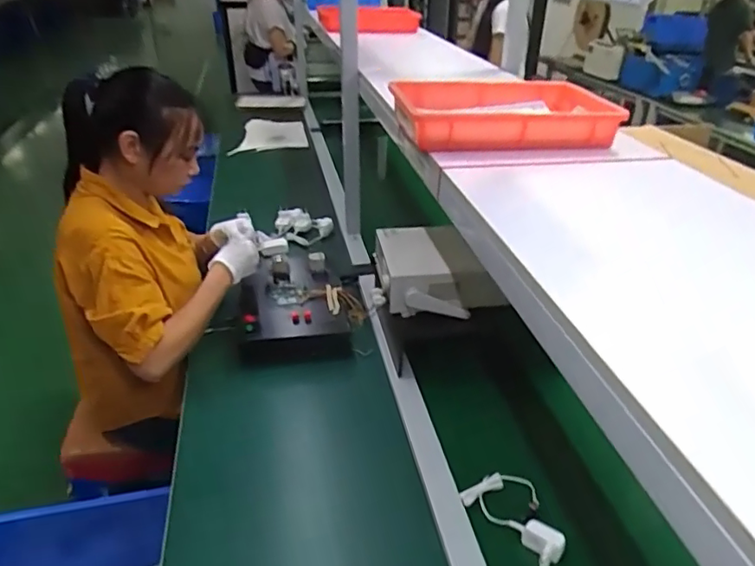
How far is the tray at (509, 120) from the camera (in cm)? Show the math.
Opposite edges: (397, 117), (629, 112)
True size ≈ 42.6 cm
Size in pixels = √((629 − 397)² + (117 − 112)²) = 232 px
Focal length ≈ 560 px
Depth = focal length × true size ÷ size in pixels = 560 × 42.6 ÷ 232 = 102.8 cm
